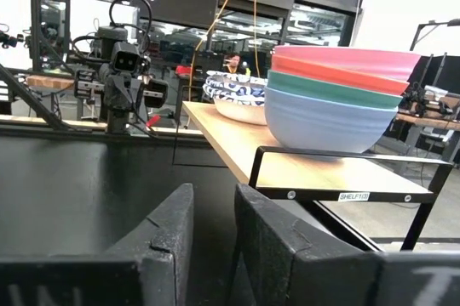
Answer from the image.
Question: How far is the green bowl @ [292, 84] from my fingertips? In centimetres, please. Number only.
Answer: 21.5

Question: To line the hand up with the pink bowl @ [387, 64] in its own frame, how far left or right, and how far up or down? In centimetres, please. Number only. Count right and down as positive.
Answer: [17.3, -4.4]

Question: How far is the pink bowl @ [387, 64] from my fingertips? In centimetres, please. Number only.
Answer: 25.2

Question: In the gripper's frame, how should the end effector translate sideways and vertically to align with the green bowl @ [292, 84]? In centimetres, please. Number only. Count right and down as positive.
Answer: [9.0, -2.3]

